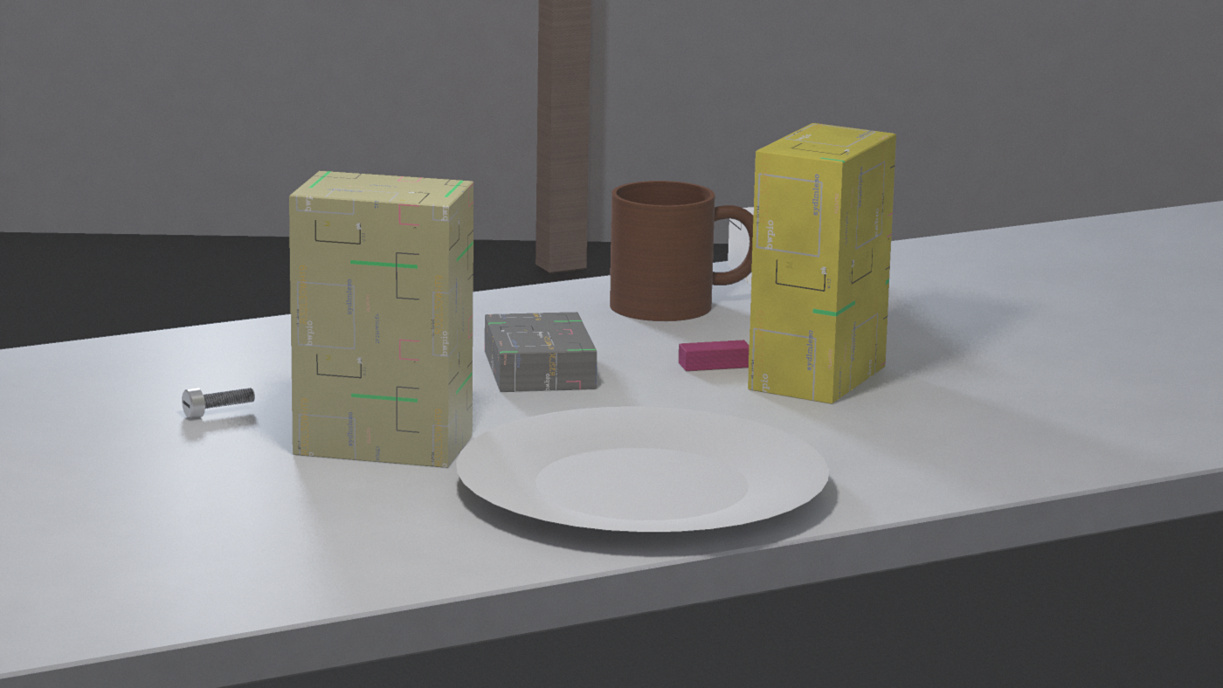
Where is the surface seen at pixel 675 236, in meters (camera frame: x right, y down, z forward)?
(0.046, -0.076, 2.170)

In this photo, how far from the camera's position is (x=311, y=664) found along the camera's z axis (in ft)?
5.42

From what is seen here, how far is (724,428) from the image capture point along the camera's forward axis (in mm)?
1925

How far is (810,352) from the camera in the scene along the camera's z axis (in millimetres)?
2012

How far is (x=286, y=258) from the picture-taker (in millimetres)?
4965

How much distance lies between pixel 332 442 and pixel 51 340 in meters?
2.71

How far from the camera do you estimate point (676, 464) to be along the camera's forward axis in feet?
6.18

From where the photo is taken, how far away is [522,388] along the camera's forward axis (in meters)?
2.03

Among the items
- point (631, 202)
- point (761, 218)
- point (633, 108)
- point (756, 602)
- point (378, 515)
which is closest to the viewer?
point (378, 515)

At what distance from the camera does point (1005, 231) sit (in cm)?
244.1

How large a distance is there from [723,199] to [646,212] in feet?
9.57

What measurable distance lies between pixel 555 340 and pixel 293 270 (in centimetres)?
24.4

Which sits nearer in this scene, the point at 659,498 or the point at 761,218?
the point at 659,498

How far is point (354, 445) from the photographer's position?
1890 mm

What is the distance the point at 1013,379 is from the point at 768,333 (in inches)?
7.06

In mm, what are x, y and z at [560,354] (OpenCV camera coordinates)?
(-34, 7, 2024)

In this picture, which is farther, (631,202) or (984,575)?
(984,575)
